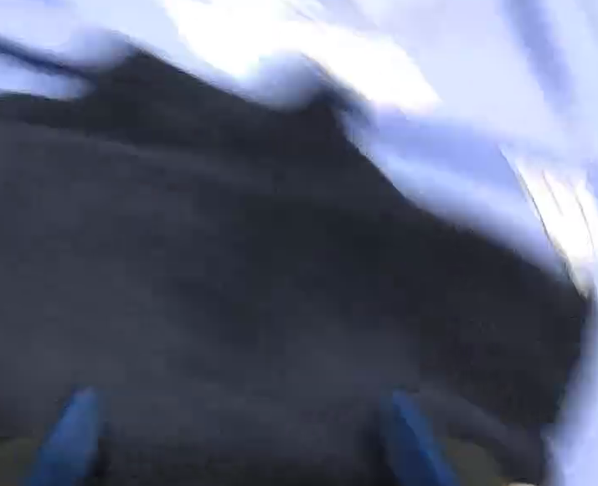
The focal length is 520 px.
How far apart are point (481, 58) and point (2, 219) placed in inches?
13.21

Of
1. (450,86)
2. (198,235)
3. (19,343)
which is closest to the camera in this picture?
(19,343)

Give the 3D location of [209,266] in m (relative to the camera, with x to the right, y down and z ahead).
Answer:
(-0.033, 0.009, 0.186)

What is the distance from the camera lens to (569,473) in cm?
21.8

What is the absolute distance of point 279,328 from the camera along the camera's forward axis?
17.3cm

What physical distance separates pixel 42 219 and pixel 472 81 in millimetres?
303

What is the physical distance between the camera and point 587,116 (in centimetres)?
34.5

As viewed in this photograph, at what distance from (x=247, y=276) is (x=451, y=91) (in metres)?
0.238

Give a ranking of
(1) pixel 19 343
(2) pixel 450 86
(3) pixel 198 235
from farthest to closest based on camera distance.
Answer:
(2) pixel 450 86, (3) pixel 198 235, (1) pixel 19 343

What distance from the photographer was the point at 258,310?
0.581 ft

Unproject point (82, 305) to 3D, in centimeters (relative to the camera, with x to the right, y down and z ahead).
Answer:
(-7.6, 2.2, 16.8)

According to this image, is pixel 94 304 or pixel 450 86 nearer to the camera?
pixel 94 304

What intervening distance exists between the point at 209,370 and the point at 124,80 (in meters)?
0.177

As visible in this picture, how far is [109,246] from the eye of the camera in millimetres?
186

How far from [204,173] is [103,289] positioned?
0.228 feet

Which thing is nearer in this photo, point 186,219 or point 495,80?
point 186,219

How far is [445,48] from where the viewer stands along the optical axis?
0.356 meters

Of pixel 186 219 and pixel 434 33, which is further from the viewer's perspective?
pixel 434 33

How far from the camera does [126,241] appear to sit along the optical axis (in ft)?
0.620

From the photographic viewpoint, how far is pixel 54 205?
0.636 feet

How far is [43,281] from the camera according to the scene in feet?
0.563

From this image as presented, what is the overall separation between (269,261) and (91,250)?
0.068m

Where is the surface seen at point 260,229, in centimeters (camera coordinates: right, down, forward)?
(-1.5, -0.5, 20.0)
